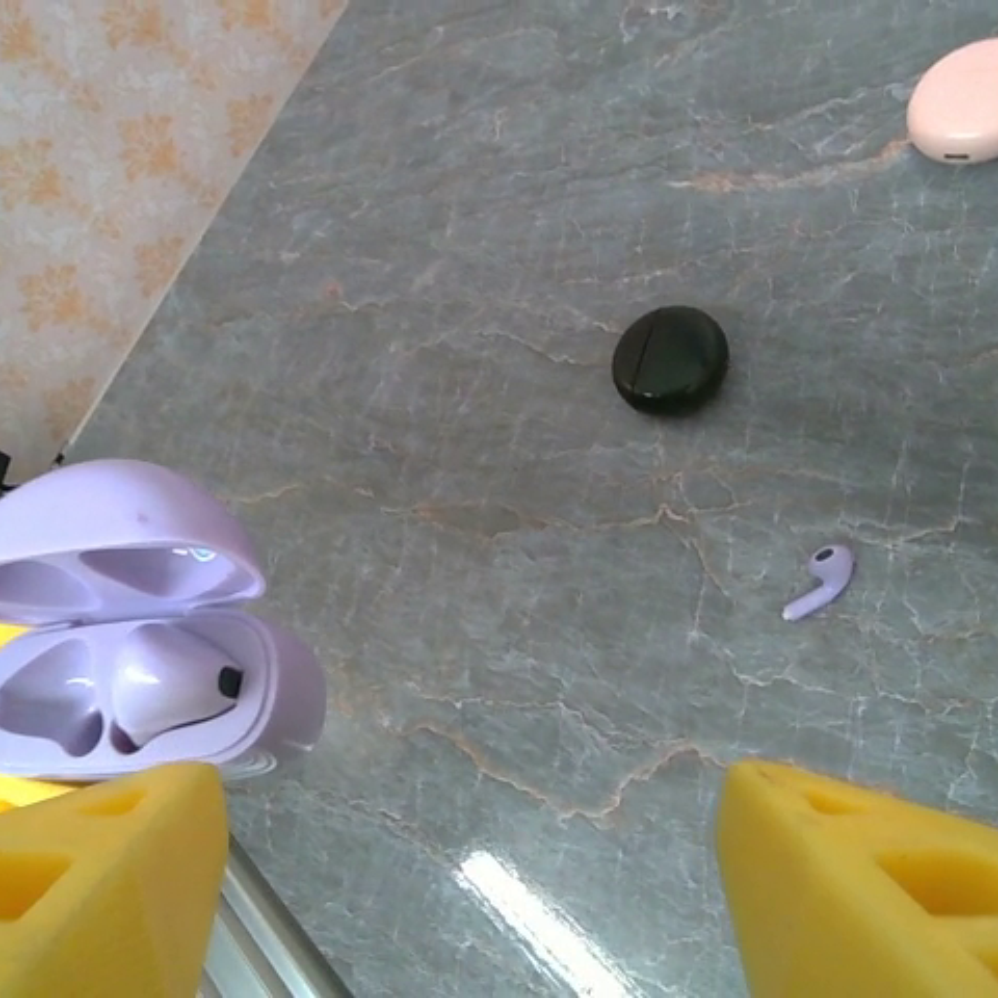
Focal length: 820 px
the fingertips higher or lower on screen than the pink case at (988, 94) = lower
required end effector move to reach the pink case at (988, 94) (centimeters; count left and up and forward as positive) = [-19.6, 7.5, 27.1]
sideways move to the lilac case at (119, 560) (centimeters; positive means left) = 4.6
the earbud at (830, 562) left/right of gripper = right
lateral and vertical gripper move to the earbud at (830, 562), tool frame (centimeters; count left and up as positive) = [-12.8, -7.5]
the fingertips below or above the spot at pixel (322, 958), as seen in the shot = above
